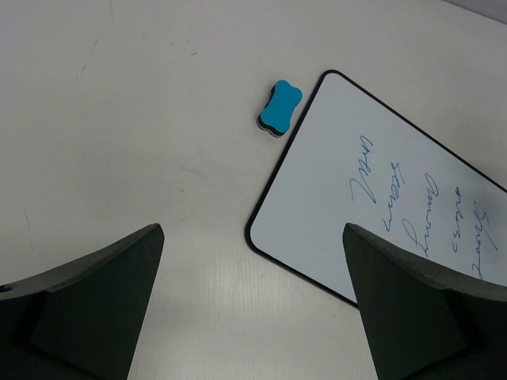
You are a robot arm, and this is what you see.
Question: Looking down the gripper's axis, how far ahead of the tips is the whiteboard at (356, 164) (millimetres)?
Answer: Around 224 millimetres

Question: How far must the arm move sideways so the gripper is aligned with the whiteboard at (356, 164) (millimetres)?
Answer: 142 millimetres right

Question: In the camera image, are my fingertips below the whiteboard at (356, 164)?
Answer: Yes

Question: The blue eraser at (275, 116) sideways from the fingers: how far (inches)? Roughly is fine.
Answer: 1 inch right

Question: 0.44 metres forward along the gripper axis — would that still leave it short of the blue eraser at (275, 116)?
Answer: No

